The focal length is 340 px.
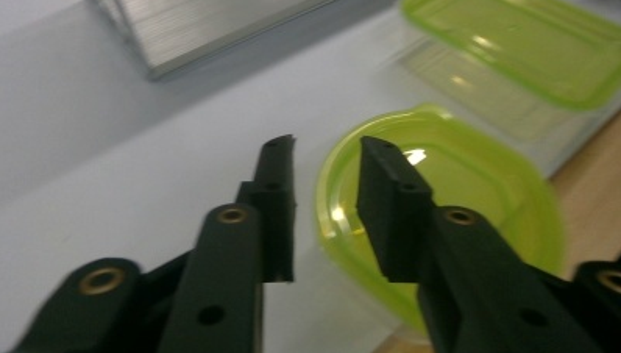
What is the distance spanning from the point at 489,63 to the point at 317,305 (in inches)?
9.58

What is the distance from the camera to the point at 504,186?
0.690 feet

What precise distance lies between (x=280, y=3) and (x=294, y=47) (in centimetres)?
4.9

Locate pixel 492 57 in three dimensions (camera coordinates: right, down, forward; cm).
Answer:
(15.3, -10.1, 28.6)

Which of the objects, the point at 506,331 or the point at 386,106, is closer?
the point at 506,331

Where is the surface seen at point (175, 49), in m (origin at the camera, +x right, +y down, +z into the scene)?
(-0.111, -0.104, 0.273)

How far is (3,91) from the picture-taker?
0.26 metres

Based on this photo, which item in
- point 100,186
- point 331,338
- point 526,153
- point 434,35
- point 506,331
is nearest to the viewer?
point 506,331

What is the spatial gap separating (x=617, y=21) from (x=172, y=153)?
0.44 m

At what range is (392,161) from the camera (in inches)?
3.72

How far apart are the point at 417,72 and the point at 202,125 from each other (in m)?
0.18

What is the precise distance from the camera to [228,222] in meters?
0.07

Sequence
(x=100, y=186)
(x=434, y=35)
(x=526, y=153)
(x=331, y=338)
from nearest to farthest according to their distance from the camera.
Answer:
(x=331, y=338)
(x=100, y=186)
(x=526, y=153)
(x=434, y=35)

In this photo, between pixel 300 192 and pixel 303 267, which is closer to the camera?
pixel 303 267

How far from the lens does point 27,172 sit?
0.22 meters

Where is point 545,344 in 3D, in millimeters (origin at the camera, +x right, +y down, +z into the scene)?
(33, 23, 48)

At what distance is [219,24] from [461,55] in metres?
0.22

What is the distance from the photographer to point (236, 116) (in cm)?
25.5

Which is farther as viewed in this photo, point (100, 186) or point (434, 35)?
point (434, 35)

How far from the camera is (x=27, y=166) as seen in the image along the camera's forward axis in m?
0.23

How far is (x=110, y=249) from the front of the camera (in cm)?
19.6

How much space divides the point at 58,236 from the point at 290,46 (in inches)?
8.94

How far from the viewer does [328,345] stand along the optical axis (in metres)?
0.17
